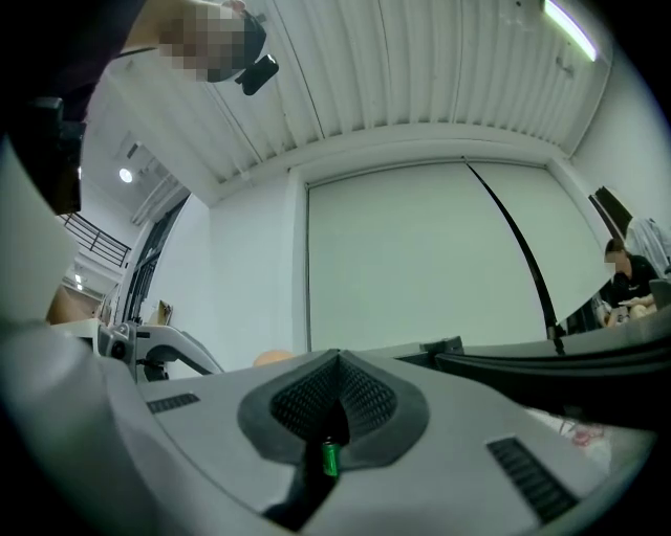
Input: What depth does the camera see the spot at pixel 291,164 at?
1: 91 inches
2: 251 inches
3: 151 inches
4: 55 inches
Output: 4
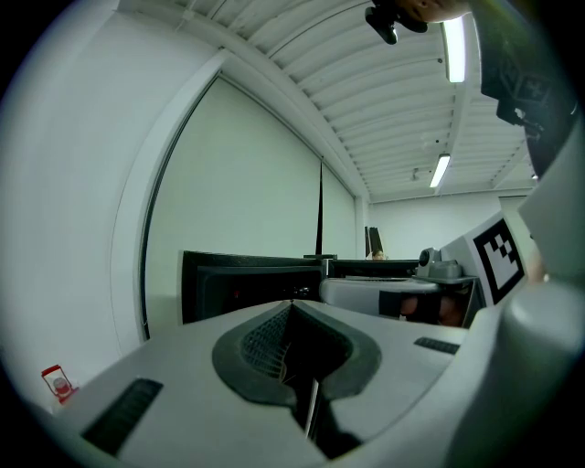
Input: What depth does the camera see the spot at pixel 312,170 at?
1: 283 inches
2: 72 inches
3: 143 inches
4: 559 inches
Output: 2
